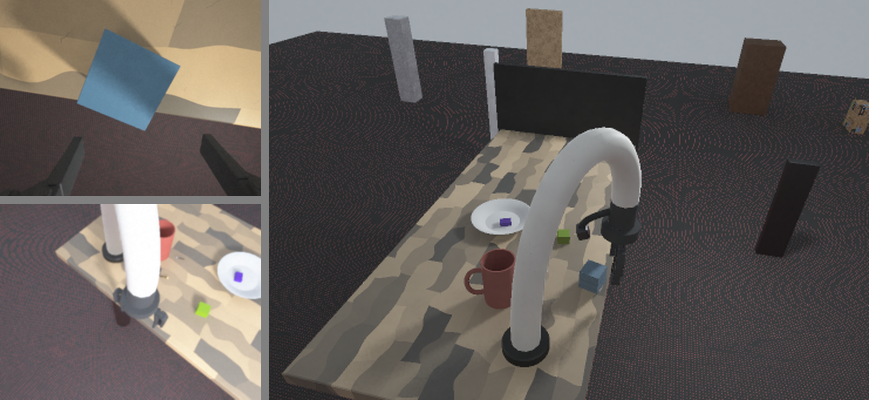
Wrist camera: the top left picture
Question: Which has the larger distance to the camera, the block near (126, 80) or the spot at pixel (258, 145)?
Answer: The spot at pixel (258, 145) is farther.

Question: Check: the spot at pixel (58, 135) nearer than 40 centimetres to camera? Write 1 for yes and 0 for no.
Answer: 0

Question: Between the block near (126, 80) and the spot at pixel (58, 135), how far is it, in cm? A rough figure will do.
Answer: approx 92 centimetres

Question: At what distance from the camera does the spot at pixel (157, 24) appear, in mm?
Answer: It's about 120 millimetres away.

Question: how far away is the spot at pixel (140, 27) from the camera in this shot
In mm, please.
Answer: I'd say 121 millimetres.

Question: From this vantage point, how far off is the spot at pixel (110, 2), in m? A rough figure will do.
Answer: Its depth is about 0.12 metres.

